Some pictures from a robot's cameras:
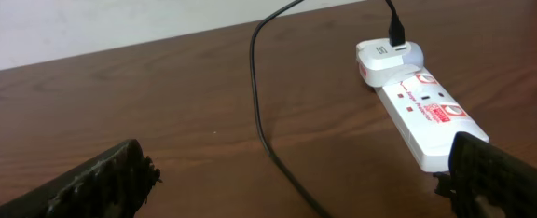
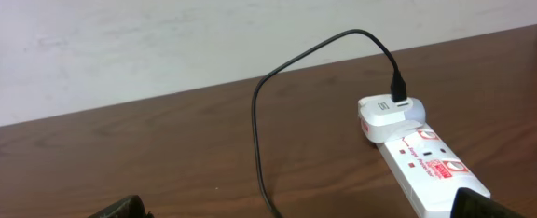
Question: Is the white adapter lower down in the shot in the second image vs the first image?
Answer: yes

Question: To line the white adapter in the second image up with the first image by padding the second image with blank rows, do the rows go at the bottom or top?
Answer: bottom

